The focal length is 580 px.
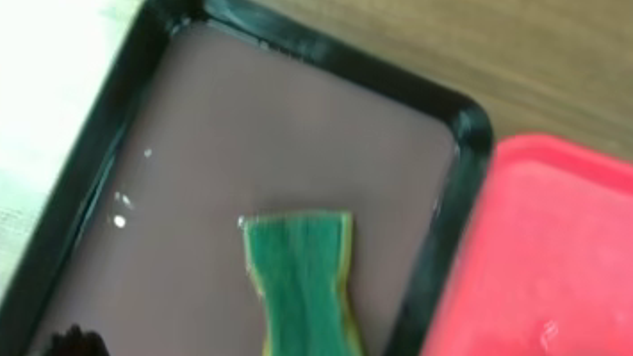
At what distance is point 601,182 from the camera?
0.328 meters

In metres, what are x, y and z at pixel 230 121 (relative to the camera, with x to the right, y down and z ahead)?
(-0.044, -0.030, 0.320)

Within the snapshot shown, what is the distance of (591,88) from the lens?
1.101 ft

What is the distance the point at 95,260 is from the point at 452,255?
0.183 metres

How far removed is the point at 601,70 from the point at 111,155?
0.287m

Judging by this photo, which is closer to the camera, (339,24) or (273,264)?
(273,264)

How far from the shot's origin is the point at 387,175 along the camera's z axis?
323 millimetres

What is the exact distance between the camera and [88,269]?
312 millimetres

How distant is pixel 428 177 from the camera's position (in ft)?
1.063

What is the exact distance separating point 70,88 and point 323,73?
131 millimetres

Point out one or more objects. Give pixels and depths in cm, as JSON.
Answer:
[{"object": "green sponge", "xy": [305, 303], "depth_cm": 29.2}, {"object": "small black-rimmed maroon tray", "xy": [188, 120], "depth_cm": 31.9}]

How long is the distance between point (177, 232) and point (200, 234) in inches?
0.46

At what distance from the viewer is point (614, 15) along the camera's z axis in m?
0.339

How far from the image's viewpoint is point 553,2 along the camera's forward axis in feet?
1.108

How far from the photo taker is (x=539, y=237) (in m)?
0.325

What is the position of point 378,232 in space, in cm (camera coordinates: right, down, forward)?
(3.5, 3.0, 32.1)
